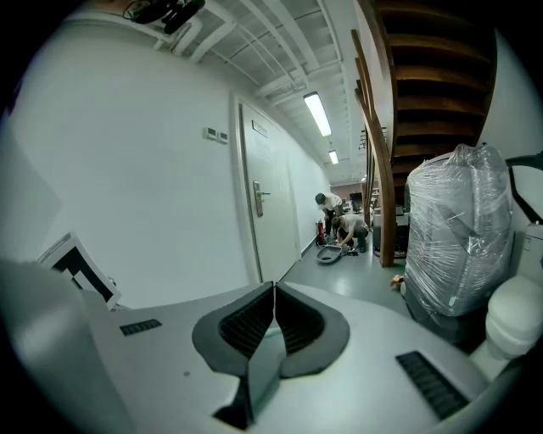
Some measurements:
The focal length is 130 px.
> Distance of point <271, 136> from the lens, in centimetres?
~157 cm
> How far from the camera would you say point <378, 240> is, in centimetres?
~158 cm
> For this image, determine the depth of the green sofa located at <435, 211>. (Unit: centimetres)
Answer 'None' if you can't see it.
None
